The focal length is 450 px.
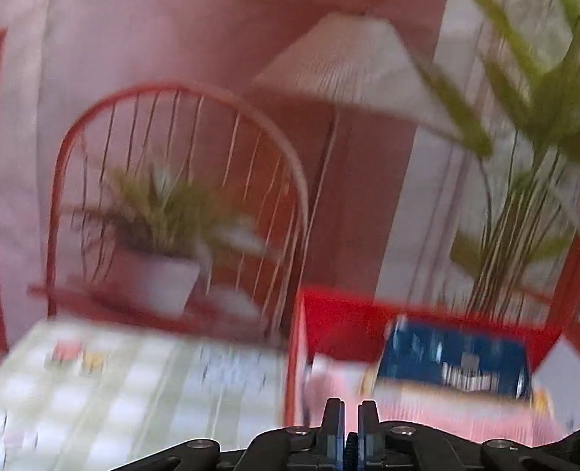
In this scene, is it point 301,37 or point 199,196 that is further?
point 199,196

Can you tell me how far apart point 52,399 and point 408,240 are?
0.491m

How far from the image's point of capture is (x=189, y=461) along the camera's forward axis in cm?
8.2

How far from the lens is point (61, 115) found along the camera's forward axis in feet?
2.020

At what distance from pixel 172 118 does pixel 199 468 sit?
0.581 meters

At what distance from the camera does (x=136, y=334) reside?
1.788 ft

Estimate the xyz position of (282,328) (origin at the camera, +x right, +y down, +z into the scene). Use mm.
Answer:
(-12, 140, 664)

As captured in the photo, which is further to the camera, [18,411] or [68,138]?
[68,138]

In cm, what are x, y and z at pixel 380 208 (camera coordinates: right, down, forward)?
(12.1, -3.8, 60.2)

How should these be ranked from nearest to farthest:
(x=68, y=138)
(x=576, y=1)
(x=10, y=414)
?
(x=10, y=414)
(x=576, y=1)
(x=68, y=138)

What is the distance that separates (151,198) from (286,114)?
22.7cm

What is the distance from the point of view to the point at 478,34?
51.9 cm

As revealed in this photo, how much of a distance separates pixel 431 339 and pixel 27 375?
0.426m

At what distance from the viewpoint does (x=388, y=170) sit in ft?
1.920

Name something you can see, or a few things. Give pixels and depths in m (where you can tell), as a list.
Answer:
- blue package (452, 363): 0.348 m
- red open box (475, 322)
- green-checked cloth (118, 390): 0.426 m

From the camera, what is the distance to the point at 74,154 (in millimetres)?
630

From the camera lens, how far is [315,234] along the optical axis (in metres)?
0.622

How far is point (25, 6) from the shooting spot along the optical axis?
1.871 ft
